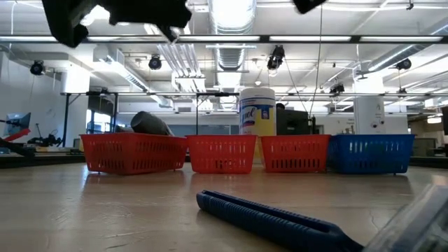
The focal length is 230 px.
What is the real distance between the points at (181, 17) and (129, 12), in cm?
5.5
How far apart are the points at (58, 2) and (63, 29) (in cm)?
2.6
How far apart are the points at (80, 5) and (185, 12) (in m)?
0.104
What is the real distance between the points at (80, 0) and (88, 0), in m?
0.007
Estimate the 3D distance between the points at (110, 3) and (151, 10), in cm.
3.9
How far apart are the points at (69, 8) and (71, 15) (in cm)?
0.8
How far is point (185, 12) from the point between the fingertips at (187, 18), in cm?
0.7
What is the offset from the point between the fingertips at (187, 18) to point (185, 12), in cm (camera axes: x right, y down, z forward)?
-0.3, -0.7, 0.0
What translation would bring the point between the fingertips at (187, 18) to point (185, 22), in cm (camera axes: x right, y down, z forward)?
-0.2, 0.7, -0.4
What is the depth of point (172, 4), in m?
0.258
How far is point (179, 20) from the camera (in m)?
0.253
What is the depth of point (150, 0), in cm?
23.3
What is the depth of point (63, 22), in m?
0.188
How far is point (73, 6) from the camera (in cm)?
18.0
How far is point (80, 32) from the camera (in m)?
0.220
